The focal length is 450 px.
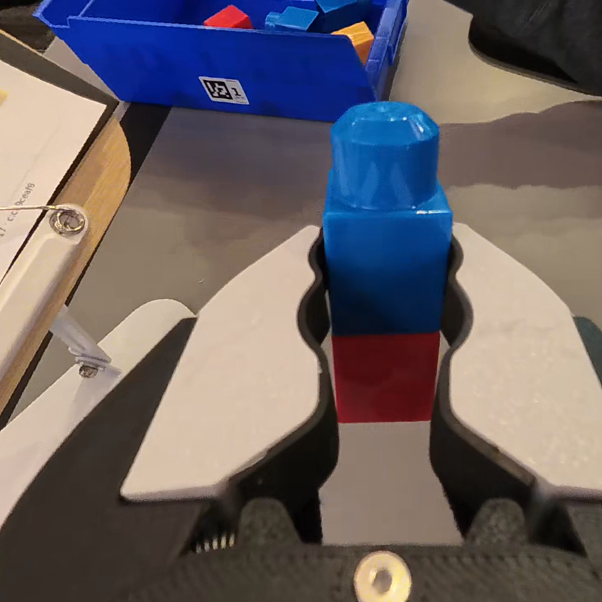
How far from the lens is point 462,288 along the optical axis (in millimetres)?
94

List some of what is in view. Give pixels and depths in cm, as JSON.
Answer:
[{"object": "grey counter", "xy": [575, 197], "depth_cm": 33.5}, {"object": "blue bin", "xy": [174, 57], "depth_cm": 41.0}, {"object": "small square code sticker", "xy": [224, 89], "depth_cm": 43.3}]

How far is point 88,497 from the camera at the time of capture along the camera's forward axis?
0.228 ft

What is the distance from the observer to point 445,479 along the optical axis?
7.4 centimetres

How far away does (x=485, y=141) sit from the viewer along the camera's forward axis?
0.38m

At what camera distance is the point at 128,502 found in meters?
0.07

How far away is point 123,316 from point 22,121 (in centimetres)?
20.4

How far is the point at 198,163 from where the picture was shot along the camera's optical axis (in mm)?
446

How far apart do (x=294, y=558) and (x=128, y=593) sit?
17 mm

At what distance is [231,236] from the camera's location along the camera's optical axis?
0.40 meters

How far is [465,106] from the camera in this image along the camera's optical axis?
40.1 cm

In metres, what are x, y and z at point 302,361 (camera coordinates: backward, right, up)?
(-0.084, 0.002, -0.010)

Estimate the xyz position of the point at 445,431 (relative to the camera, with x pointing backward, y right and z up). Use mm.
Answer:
(-69, 23, -20)
